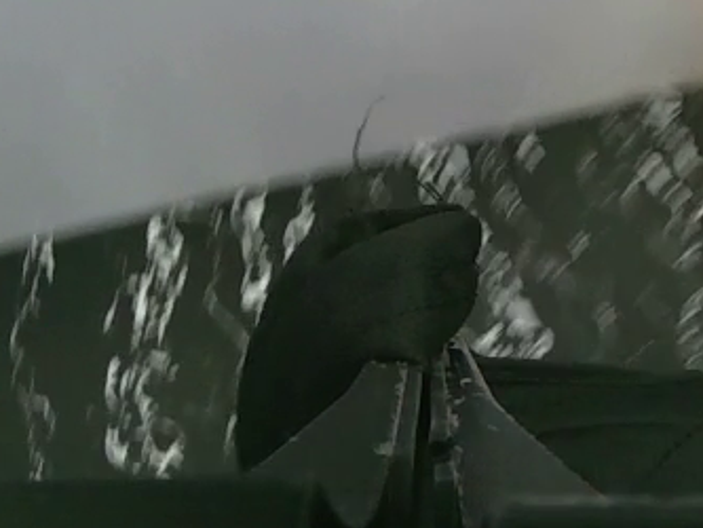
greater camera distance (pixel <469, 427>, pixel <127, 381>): pixel <127, 381>
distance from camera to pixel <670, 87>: 28.8 inches
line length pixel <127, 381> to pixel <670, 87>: 20.9 inches
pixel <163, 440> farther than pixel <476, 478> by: 20.3 inches
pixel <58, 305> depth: 25.9 inches
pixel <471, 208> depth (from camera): 26.8 inches
